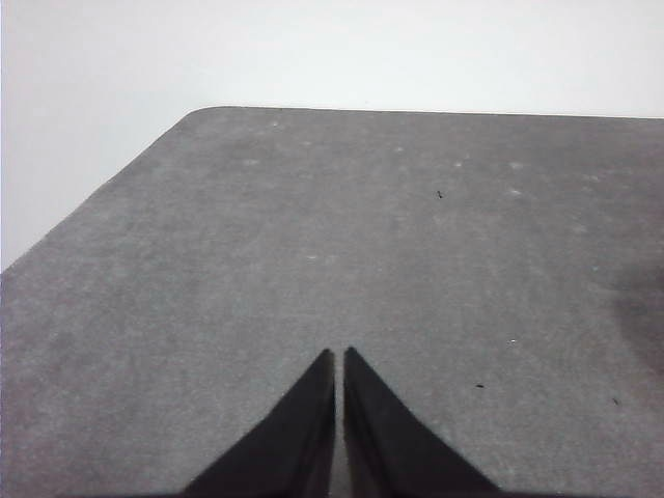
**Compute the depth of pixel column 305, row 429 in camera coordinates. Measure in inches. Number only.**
3.3

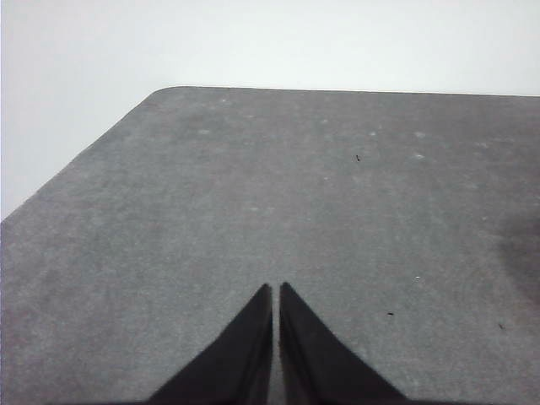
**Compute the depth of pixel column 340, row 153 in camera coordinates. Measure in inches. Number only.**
18.9

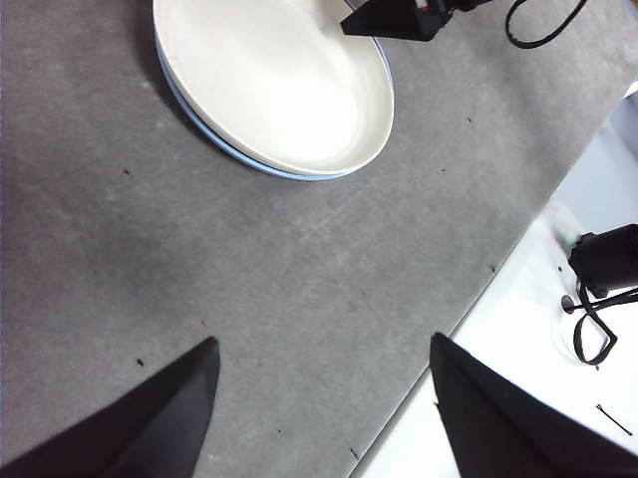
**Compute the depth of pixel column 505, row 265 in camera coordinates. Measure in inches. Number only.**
17.6

